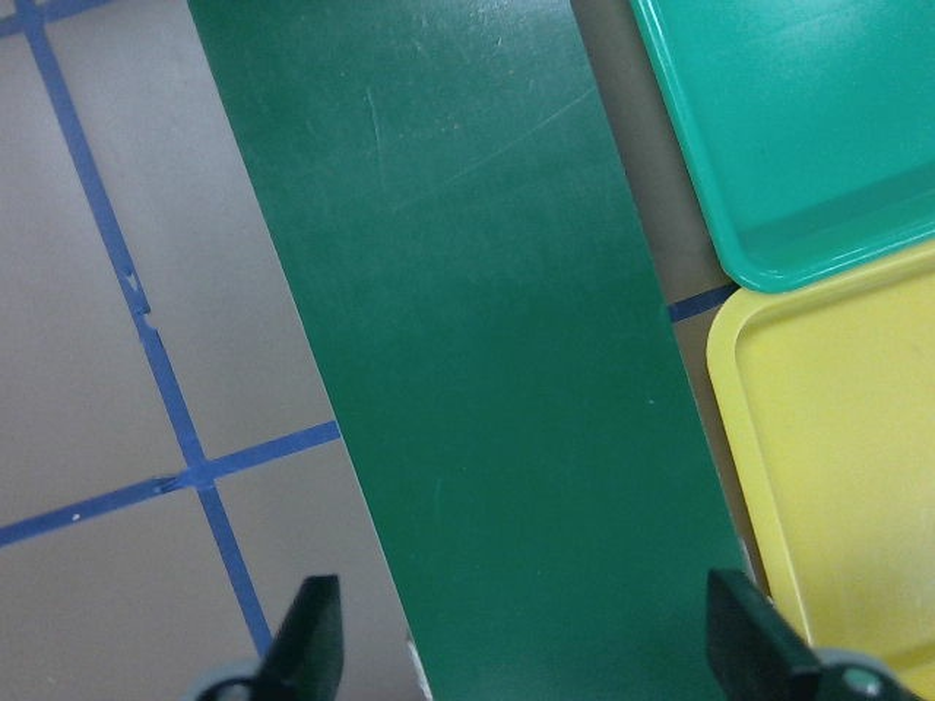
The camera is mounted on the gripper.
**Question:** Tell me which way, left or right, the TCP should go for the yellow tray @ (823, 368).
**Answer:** right

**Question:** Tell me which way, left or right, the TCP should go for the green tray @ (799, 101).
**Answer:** right

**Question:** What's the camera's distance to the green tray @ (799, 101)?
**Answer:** ~348 mm

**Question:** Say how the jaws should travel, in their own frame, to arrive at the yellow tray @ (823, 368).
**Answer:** right: 176 mm; up: 25 mm; forward: 207 mm

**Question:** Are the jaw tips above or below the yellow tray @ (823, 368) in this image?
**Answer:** below

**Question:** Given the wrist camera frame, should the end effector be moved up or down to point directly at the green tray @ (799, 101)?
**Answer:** up

